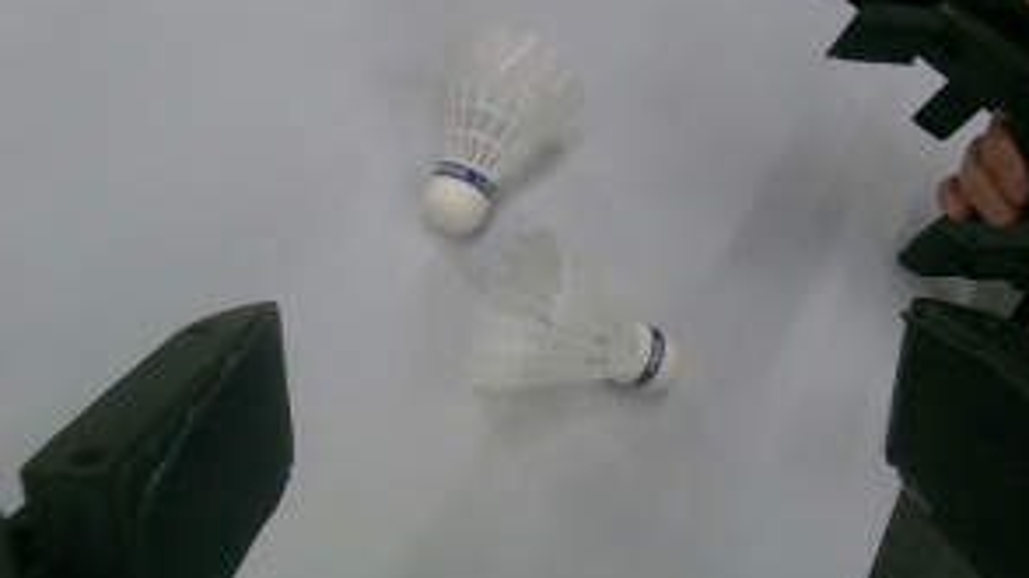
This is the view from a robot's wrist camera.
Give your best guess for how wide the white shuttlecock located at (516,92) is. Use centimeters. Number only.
3.9
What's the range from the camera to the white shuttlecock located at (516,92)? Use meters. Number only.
0.301
